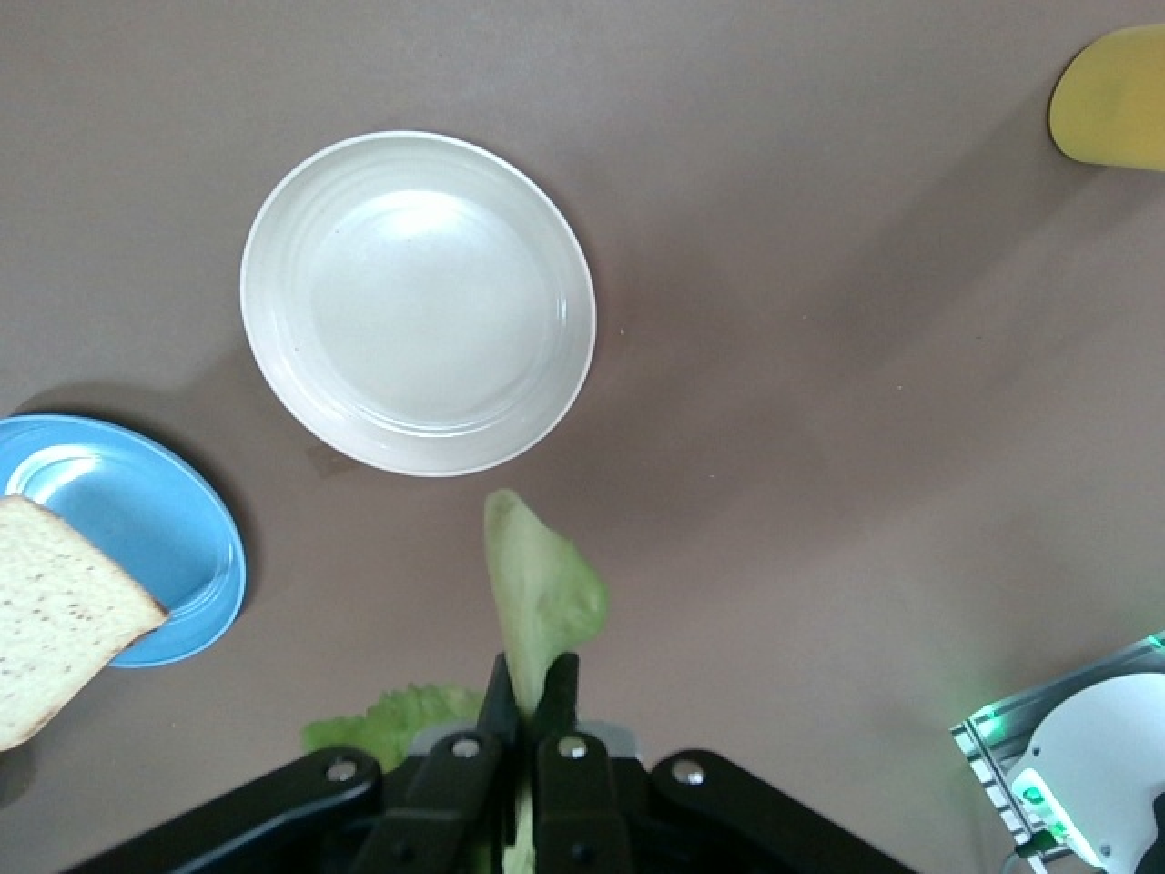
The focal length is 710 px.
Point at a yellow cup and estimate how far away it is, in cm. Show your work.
Position in the image: (1105, 117)
Opposite edges: (1106, 35), (1106, 164)
Apparent size = 164 - 35 = 129 px
Real size ≈ 6.5 cm
Depth = focal length × real size / apparent size = 710 × 6.5 / 129 = 35.8 cm
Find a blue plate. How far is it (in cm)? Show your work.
Position in the image: (119, 487)
Opposite edges: (62, 416), (207, 646)
Apparent size = √((207 - 62)² + (646 - 416)²) = 272 px
Real size ≈ 18.2 cm
Depth = focal length × real size / apparent size = 710 × 18.2 / 272 = 47.5 cm
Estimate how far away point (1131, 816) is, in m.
0.49
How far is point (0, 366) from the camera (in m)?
0.43
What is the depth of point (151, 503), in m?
0.46
